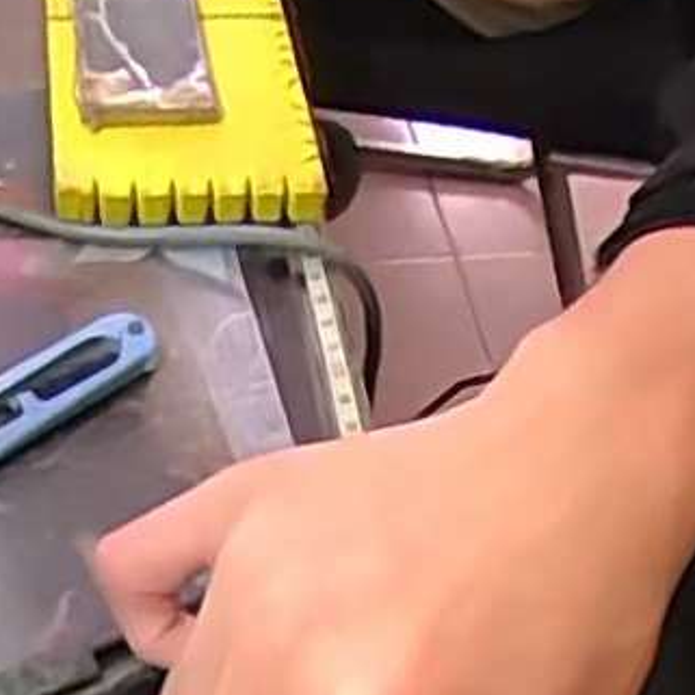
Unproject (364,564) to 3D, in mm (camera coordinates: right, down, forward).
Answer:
(3, 41, 255)

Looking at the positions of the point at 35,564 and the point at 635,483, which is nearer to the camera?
the point at 635,483

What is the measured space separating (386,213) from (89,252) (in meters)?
1.007

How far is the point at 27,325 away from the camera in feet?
1.247

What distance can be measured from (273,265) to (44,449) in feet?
0.325

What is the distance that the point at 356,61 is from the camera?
0.842m

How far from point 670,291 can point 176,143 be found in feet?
0.556

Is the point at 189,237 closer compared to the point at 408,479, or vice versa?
the point at 408,479

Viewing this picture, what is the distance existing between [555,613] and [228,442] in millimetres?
127

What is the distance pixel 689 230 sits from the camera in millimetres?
328

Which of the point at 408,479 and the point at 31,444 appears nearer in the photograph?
the point at 408,479

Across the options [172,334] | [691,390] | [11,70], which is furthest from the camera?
[11,70]

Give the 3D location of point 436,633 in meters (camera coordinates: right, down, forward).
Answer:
(0.016, 0.051, 0.244)

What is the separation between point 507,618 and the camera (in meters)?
0.252

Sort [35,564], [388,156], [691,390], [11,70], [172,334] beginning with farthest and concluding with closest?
[388,156] → [11,70] → [172,334] → [35,564] → [691,390]

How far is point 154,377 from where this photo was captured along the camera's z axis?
0.368m

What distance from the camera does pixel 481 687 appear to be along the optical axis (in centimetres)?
24.2

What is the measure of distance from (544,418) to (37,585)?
126mm

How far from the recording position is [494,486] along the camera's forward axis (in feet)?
0.891

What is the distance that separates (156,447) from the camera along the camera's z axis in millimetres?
354

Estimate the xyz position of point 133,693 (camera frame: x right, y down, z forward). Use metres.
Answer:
(-0.047, 0.076, 0.295)

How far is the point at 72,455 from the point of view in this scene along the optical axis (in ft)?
1.142

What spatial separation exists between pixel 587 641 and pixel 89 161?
0.222 meters
